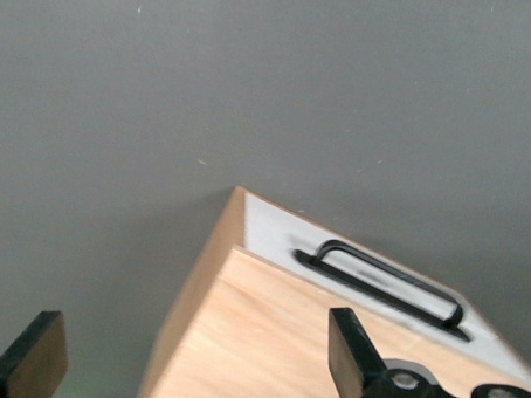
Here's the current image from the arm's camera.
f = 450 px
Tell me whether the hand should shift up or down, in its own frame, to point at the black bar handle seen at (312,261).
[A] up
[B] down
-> [B]
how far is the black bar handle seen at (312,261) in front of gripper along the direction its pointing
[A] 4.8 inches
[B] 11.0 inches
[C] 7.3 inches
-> [B]
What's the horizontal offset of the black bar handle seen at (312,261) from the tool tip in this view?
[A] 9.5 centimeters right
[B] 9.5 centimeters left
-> [A]
